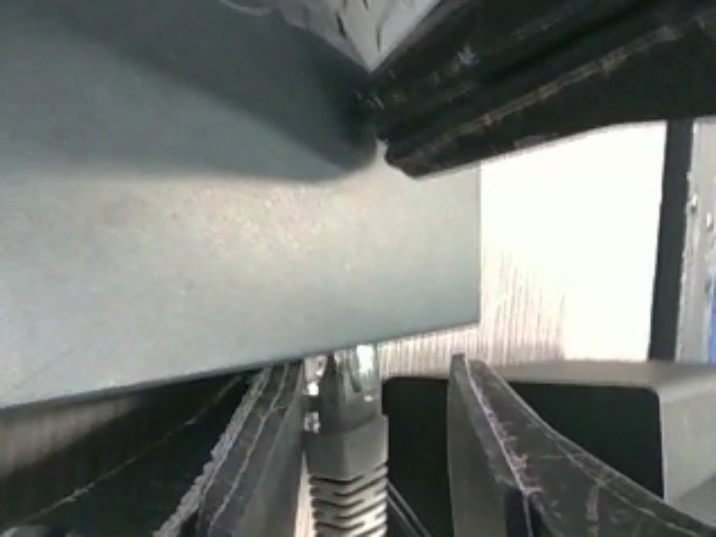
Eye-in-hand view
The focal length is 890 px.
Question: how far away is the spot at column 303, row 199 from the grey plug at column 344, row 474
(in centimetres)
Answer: about 5.3 centimetres

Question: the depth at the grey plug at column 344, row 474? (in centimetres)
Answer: about 14.8 centimetres

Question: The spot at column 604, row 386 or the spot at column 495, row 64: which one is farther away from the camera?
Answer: the spot at column 604, row 386

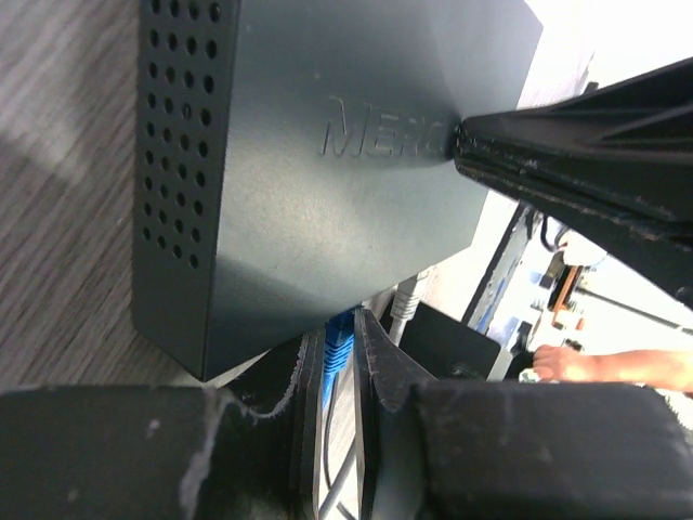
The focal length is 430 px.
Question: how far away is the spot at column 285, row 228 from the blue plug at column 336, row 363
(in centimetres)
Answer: about 7.7 centimetres

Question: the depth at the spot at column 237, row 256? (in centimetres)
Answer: about 7.7 centimetres

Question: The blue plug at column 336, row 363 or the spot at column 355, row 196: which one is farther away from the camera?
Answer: the blue plug at column 336, row 363

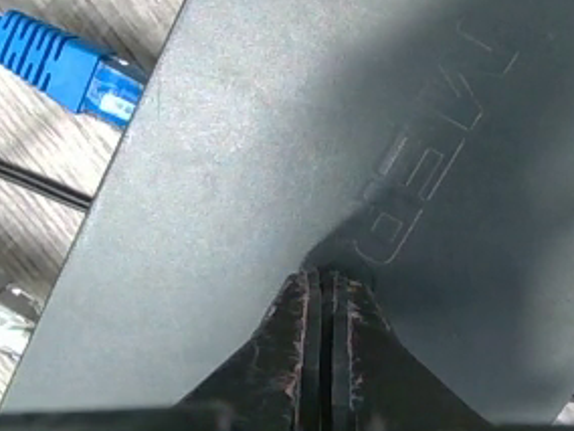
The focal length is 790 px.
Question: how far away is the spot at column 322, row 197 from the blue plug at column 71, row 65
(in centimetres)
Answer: about 5.6 centimetres

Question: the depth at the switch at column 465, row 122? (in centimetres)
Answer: about 13.7 centimetres

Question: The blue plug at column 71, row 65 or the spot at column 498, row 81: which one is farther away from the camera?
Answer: the blue plug at column 71, row 65

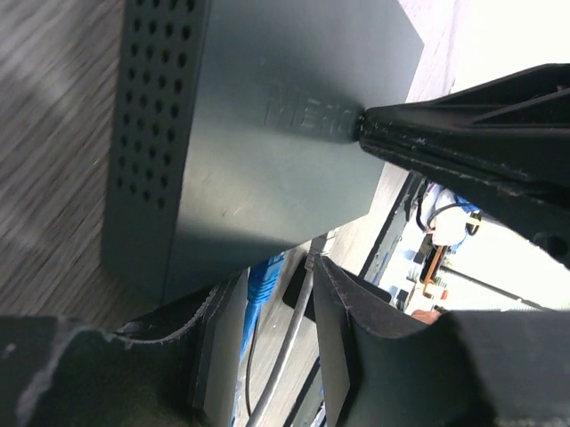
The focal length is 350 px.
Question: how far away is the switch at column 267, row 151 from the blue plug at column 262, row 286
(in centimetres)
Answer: about 6.9 centimetres

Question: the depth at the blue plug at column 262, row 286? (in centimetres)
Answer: about 14.5 centimetres

